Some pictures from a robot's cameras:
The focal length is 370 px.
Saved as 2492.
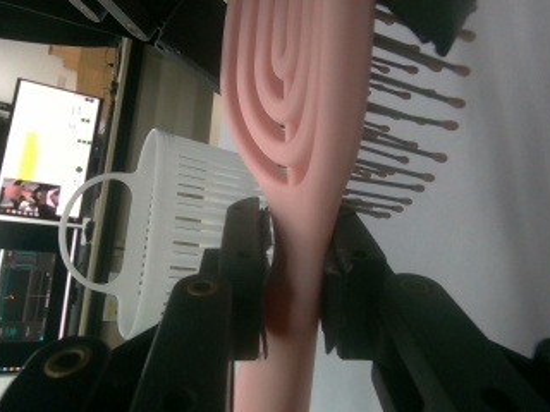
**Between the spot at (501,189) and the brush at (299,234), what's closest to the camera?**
The brush at (299,234)

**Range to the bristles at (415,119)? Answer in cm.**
About 16.8 cm

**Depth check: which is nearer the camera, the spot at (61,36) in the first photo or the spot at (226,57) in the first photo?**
The spot at (226,57) in the first photo

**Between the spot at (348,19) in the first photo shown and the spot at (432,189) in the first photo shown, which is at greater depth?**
The spot at (432,189) in the first photo shown

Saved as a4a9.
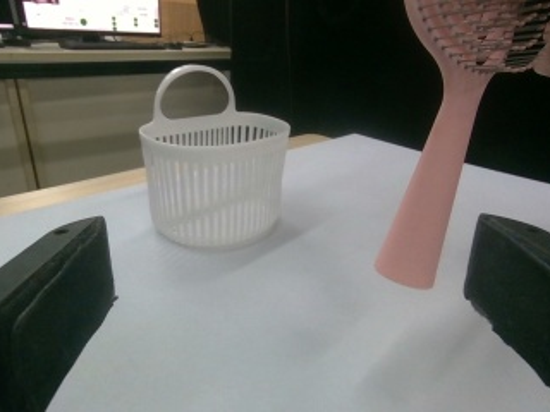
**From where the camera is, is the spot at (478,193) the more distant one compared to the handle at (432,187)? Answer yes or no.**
Yes

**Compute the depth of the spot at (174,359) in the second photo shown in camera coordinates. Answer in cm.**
About 21.2 cm

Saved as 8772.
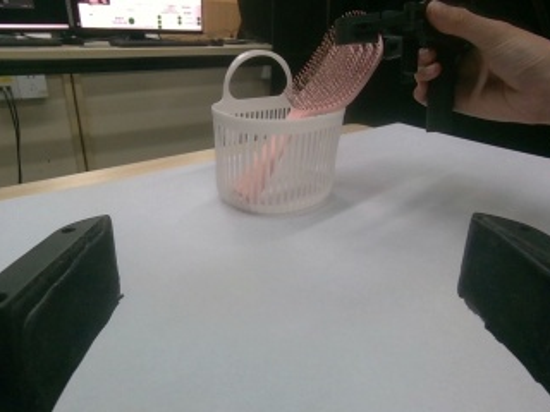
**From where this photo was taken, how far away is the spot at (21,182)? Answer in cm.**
About 128.1 cm

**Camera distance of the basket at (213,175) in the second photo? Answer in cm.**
About 28.4 cm

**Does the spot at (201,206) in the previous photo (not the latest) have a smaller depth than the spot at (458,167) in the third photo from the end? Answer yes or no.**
No

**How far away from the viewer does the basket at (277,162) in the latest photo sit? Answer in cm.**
About 32.8 cm

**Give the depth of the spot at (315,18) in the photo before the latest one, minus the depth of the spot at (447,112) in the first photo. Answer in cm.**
117.1 cm

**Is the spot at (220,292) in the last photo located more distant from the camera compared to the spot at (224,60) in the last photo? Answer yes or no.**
No

